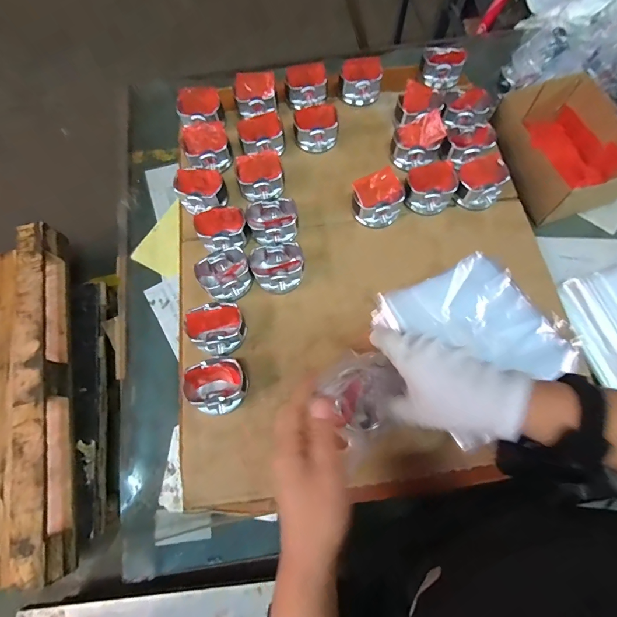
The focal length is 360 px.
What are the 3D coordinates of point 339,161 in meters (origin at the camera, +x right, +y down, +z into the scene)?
(0.049, -0.237, 0.588)

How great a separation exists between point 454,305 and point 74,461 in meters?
1.195

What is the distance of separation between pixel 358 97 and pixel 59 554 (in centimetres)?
130.6

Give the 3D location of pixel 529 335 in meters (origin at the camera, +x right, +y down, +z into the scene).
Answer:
(0.287, 0.034, 0.472)

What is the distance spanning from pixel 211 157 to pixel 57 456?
3.343ft

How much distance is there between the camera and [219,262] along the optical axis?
498mm

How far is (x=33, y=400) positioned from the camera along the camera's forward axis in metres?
1.034

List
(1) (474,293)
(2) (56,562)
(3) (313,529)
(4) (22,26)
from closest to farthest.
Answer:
(3) (313,529)
(1) (474,293)
(2) (56,562)
(4) (22,26)

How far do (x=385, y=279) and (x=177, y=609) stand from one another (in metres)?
1.151

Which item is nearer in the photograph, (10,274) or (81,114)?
(10,274)

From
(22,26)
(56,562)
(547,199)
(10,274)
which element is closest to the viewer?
(547,199)

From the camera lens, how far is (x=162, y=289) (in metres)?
0.579

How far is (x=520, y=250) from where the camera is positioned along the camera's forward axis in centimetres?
52.0

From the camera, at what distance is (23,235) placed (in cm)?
117.8

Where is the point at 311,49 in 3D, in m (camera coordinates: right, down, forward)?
(0.015, -1.247, 1.752)

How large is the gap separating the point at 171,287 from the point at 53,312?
2.897 feet

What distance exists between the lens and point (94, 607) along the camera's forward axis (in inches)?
37.63

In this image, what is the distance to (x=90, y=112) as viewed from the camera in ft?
6.856

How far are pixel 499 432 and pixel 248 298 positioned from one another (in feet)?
1.106

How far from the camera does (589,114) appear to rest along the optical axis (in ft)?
1.975

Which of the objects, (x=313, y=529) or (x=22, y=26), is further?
(x=22, y=26)

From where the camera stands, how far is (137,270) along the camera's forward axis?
0.587 metres

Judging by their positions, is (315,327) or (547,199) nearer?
(315,327)
